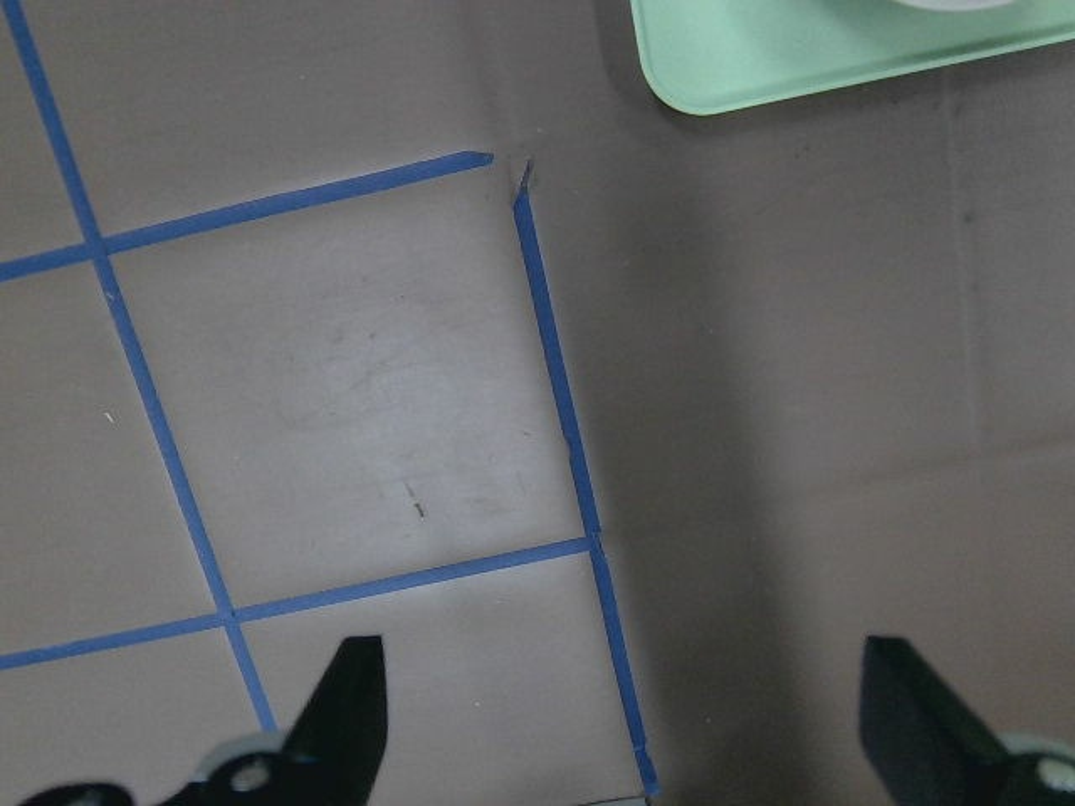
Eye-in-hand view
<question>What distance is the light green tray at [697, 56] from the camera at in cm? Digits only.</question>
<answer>42.0</answer>
